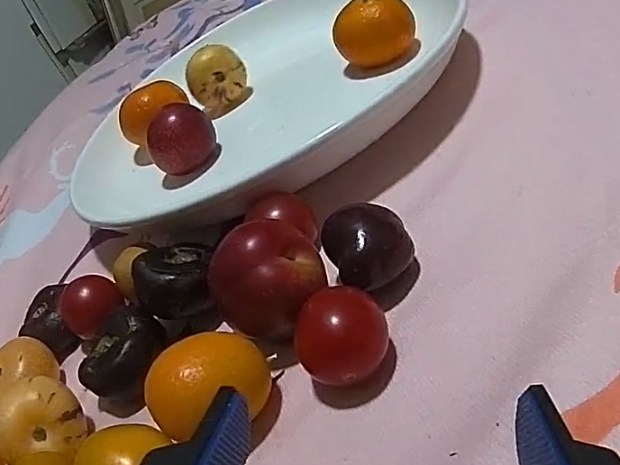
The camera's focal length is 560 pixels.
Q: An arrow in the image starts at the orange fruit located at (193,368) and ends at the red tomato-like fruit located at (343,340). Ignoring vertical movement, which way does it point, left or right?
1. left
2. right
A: 2
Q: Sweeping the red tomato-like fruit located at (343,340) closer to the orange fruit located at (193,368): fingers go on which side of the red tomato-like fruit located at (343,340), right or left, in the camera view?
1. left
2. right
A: 2
